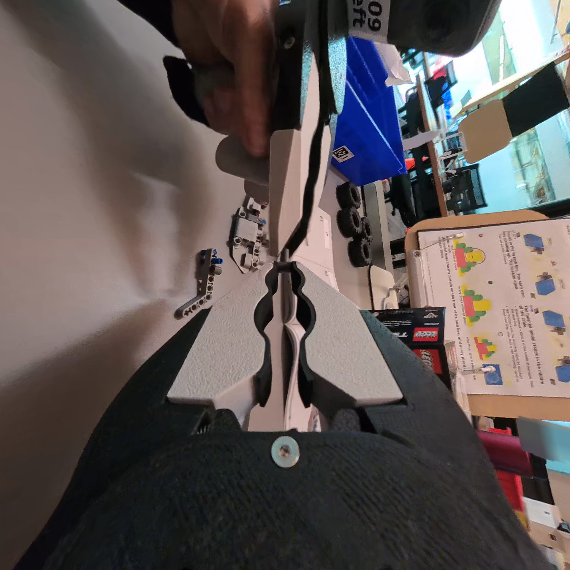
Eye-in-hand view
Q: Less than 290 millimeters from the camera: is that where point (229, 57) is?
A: Yes.
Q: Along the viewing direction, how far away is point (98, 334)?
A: Looks like 15.3 centimeters.
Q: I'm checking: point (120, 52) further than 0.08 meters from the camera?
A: Yes.
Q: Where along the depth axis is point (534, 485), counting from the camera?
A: It's about 166.0 centimeters away.
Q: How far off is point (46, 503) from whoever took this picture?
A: I'd estimate 12.5 centimeters.
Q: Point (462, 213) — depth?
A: Approximately 221.2 centimeters.
